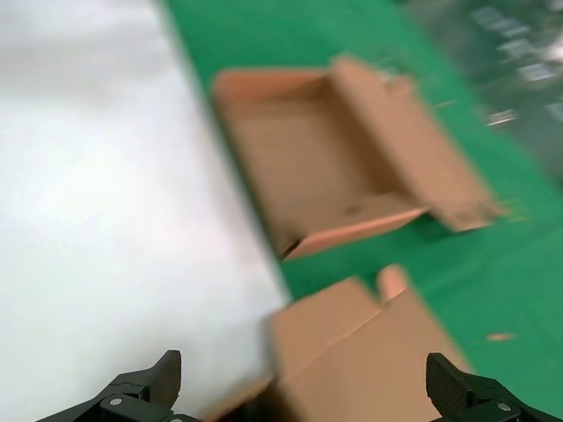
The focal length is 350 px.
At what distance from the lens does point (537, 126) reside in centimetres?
75.5

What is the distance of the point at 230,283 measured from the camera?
325 mm

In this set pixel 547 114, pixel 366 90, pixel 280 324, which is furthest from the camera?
pixel 547 114

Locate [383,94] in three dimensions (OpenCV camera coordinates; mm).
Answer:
(166, -198, 572)

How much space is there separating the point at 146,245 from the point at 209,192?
3.57 inches

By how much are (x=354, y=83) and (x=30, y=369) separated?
1.652 feet

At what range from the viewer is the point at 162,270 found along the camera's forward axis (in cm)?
30.8

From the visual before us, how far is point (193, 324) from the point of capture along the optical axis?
0.293m

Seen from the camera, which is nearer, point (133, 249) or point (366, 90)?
point (133, 249)

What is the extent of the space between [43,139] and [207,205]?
17.1cm

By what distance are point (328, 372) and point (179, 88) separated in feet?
1.241

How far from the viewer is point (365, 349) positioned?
32.4 cm

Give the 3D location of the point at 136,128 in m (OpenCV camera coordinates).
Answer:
(-0.165, -0.095, 0.386)

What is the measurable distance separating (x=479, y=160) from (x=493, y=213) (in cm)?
12.4

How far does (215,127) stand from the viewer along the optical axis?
0.433m

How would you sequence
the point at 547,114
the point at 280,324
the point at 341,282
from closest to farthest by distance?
the point at 280,324 → the point at 341,282 → the point at 547,114

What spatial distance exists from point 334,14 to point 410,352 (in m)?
0.656

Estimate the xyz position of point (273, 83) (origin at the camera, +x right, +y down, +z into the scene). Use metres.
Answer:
(-0.014, -0.178, 0.471)

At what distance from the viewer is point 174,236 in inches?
12.97

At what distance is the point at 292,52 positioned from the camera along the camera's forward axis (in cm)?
58.2

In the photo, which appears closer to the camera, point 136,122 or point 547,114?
point 136,122

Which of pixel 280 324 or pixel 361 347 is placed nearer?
pixel 280 324

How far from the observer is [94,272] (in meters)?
0.286
